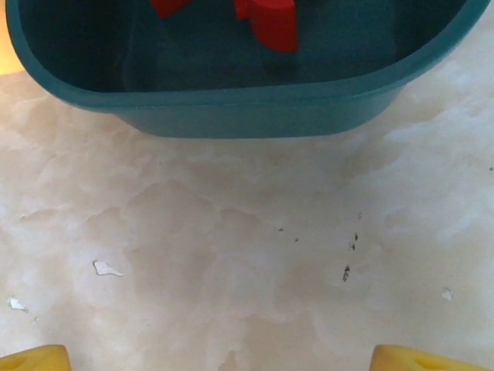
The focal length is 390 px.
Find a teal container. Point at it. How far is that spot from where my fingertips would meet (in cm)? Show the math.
Where the fingertips would meet: pixel (220, 365), depth ≈ 9.3 cm
Teal container: pixel (191, 73), depth ≈ 19.1 cm
Ahead = object depth − fingertip depth = 19.1 − 9.3 = 9.8 cm
Right of the fingertips ≈ -1.4 cm
Down from the fingertips ≈ -10.8 cm
Total distance = √(ahead² + right² + down²) = √(9.8² + (-1.4)² + (-10.8)²) = 14.7 cm
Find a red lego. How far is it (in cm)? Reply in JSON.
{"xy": [264, 2], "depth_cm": 15.4}
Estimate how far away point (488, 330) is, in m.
0.150
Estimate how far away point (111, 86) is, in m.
0.190
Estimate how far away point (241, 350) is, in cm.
16.9
